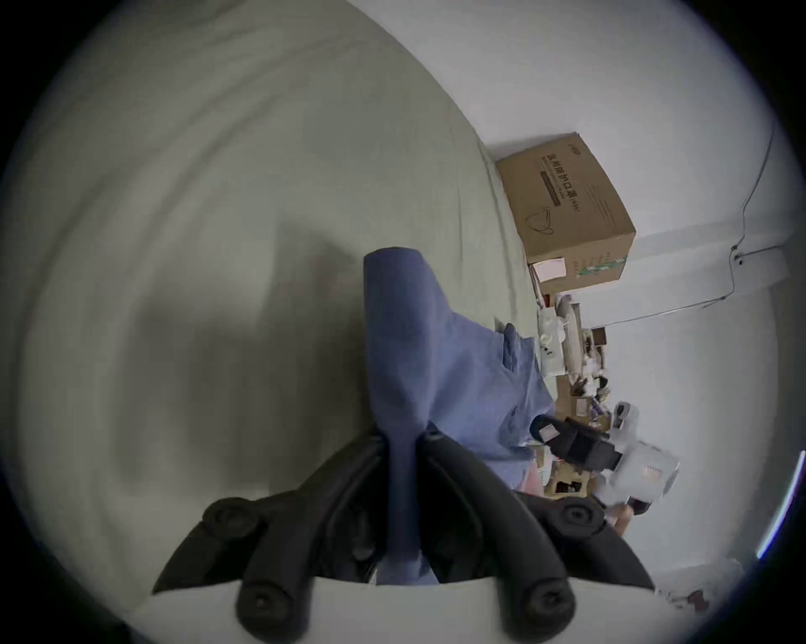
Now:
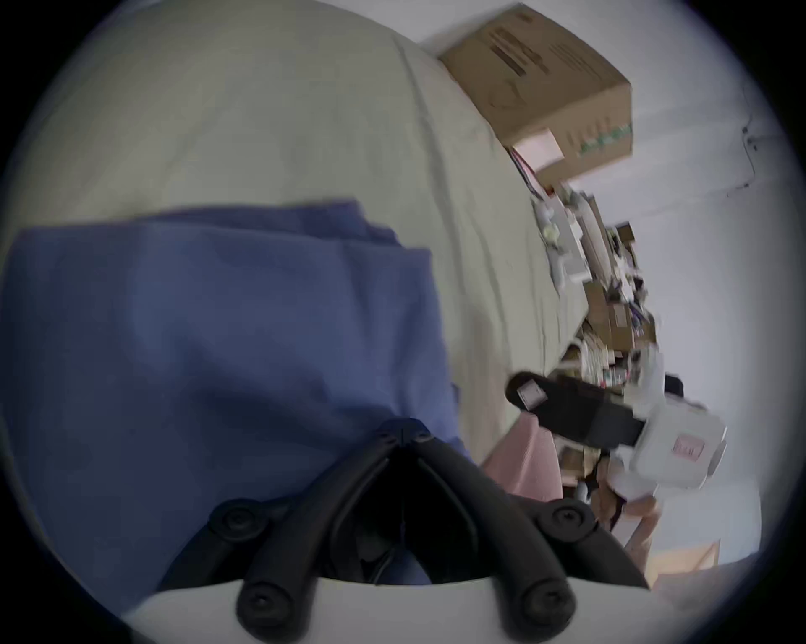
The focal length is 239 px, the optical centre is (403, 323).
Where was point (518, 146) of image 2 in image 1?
[536, 264]
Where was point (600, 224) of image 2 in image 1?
[579, 327]
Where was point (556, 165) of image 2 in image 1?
[558, 280]
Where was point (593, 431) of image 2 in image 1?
moved
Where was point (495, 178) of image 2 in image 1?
[525, 301]
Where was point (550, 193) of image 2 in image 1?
[547, 301]
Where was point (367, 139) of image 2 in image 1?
[497, 288]
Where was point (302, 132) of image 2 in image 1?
[485, 282]
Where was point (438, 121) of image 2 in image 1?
[510, 260]
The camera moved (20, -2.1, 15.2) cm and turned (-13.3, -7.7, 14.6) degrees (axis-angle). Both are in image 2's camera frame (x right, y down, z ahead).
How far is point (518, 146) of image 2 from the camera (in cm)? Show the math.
Match in image 1: (536, 264)
Lens distortion: too large to triangulate
Estimated depth ≈ 54.9 cm
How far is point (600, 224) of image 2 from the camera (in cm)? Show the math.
Match in image 1: (579, 327)
Lens distortion: too large to triangulate
Estimated depth ≈ 106.8 cm
